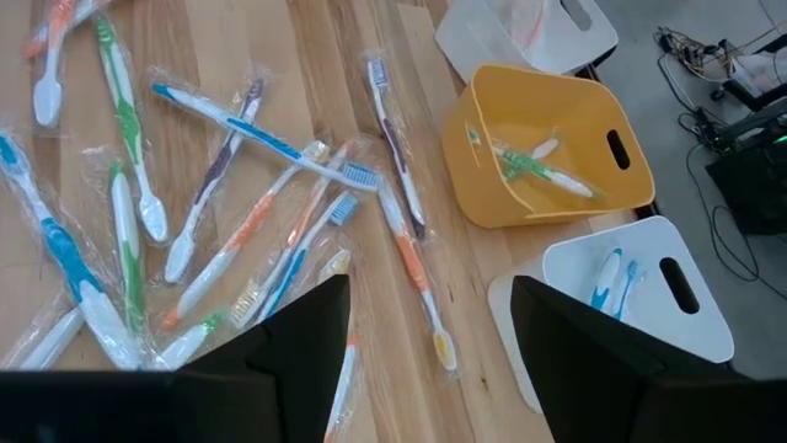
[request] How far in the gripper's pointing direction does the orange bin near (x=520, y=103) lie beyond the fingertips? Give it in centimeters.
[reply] 34.5
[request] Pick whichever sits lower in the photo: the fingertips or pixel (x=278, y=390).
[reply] pixel (x=278, y=390)
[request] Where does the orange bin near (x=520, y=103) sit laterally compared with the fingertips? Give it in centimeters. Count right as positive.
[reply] 12.4
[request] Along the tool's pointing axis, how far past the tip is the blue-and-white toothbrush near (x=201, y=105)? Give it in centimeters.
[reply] 21.4
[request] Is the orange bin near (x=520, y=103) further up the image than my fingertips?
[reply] yes
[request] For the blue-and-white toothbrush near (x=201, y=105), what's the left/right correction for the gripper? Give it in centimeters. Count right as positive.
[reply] -15.5
